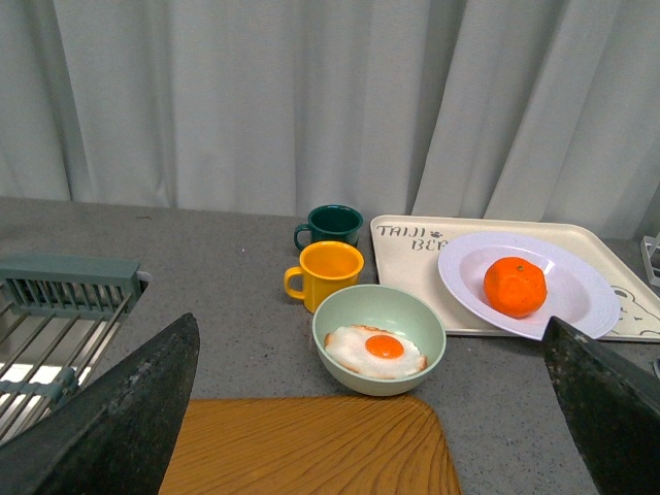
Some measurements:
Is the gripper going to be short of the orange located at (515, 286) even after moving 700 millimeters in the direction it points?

no

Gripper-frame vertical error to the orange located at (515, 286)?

213 millimeters down

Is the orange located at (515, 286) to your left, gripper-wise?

no

